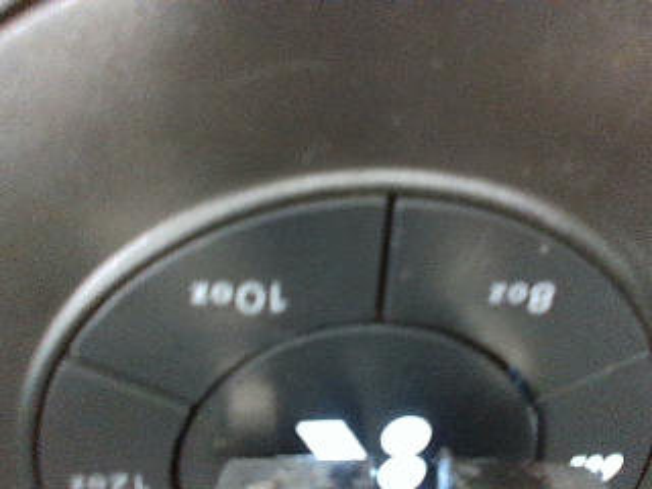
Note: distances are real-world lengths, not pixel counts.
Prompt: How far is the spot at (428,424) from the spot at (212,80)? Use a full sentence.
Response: The segment joining the spot at (428,424) and the spot at (212,80) has a length of 0.041 m.

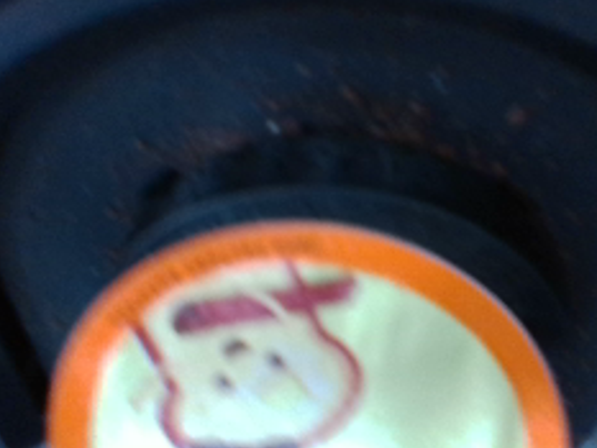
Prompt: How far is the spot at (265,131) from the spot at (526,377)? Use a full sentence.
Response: The segment joining the spot at (265,131) and the spot at (526,377) has a length of 0.038 m.

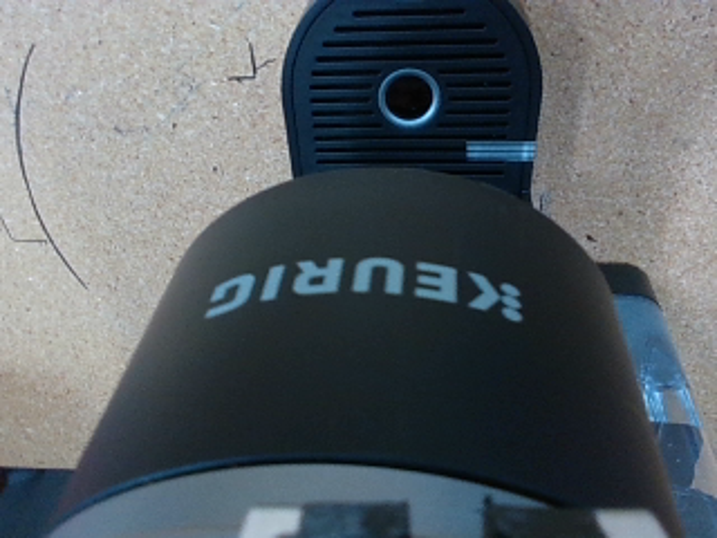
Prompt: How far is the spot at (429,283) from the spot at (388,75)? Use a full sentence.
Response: The segment joining the spot at (429,283) and the spot at (388,75) has a length of 0.211 m.

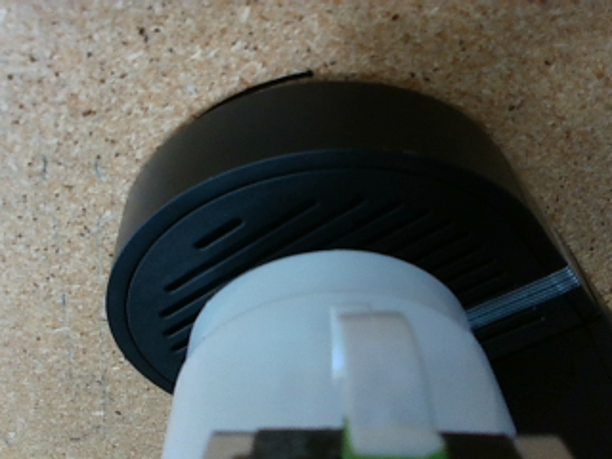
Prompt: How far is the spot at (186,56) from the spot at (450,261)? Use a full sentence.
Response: The segment joining the spot at (186,56) and the spot at (450,261) has a length of 0.080 m.

